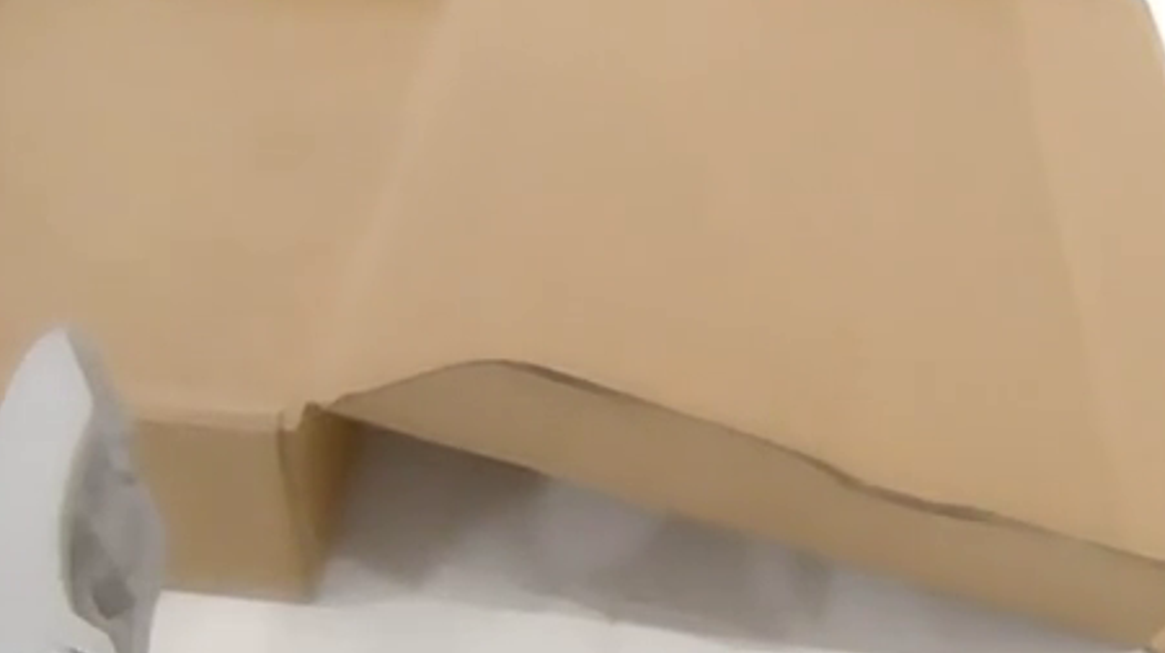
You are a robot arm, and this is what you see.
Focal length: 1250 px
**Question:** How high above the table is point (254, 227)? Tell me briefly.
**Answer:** Its height is 0.0 centimetres.

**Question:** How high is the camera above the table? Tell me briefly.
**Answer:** The camera is at 27.3 centimetres.

